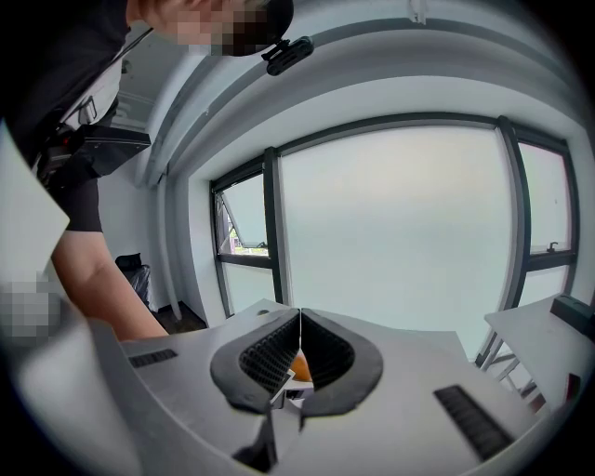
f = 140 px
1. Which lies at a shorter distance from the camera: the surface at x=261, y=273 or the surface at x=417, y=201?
surface at x=417, y=201
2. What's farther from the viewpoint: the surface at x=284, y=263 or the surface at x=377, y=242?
surface at x=284, y=263
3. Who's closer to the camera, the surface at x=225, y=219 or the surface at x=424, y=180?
surface at x=424, y=180
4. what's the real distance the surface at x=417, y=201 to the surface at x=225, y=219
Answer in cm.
175.5
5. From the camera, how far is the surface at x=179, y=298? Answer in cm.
187.7
